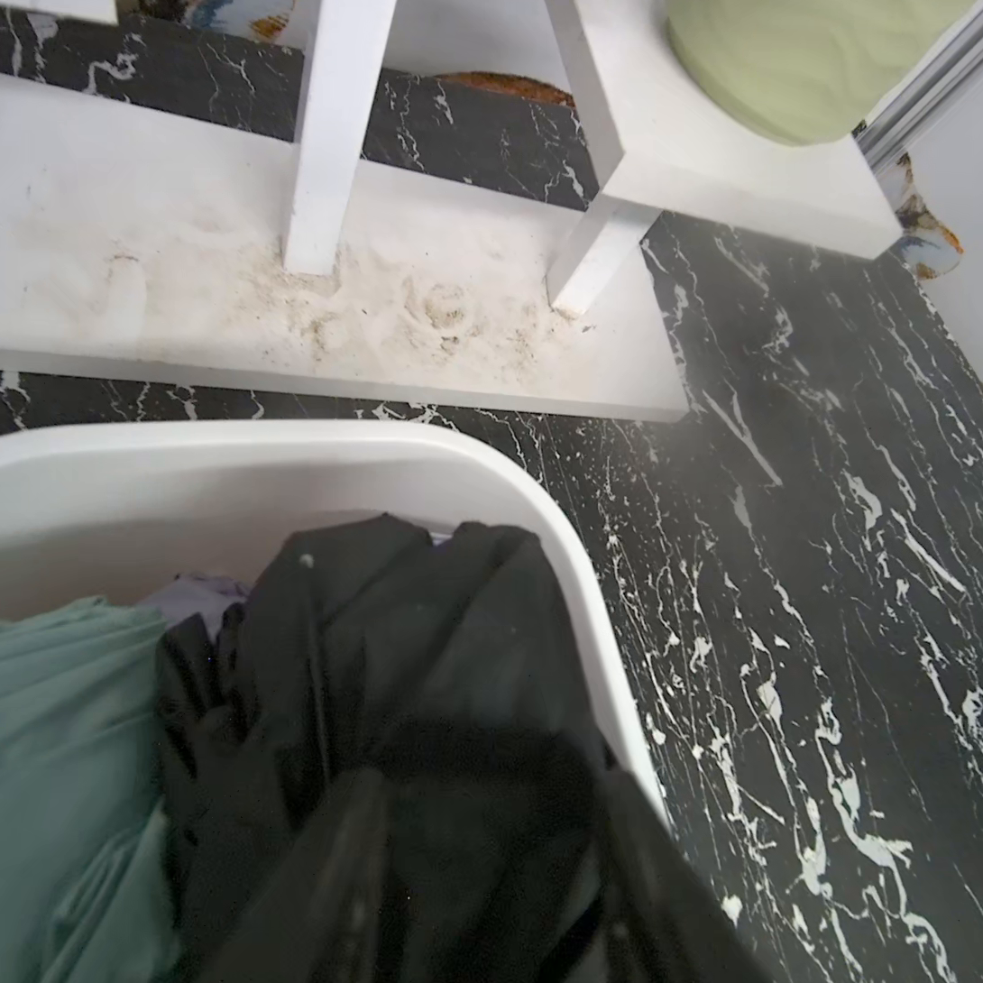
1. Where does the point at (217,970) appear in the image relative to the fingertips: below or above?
below
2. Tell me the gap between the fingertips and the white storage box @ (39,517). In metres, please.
0.110 meters
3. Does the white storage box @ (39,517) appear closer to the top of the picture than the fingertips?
yes
